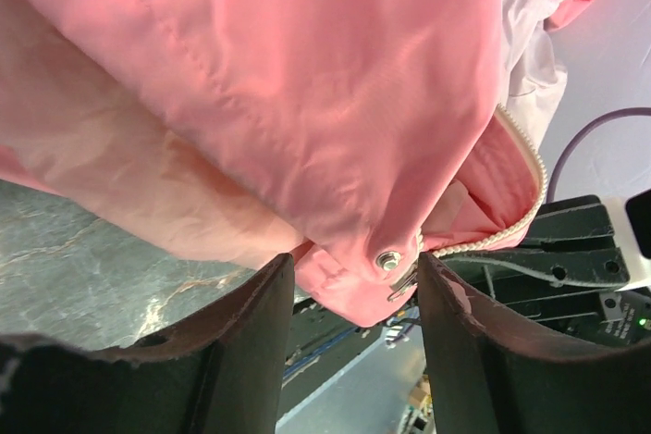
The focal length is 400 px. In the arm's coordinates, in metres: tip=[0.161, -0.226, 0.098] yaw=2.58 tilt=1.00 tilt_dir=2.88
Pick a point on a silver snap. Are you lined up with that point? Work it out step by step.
Silver snap: pixel (389, 260)
Spot straight below the gripper: (291, 234)
Error right in the picture ≈ 0.018 m
Error up in the picture ≈ -0.010 m
Picture right, in the arm's axes = (cos(yaw), sin(yaw)) = (cos(2.58), sin(2.58)) = (-0.846, 0.533)
Picture up, in the arm's axes = (-sin(yaw), cos(yaw)) = (-0.533, -0.846)
Move = error right × picture right + error up × picture up = 0.018 × (-0.846, 0.533) + (-0.010) × (-0.533, -0.846) = (-0.010, 0.018) m
Goal = tip + move = (0.161, -0.226) + (-0.010, 0.018) = (0.151, -0.208) m
Length of the move = √((-0.010)² + 0.018²) = 0.021 m
Lined up (within 0.02 m)? 0.021 ≥ 0.02, so no
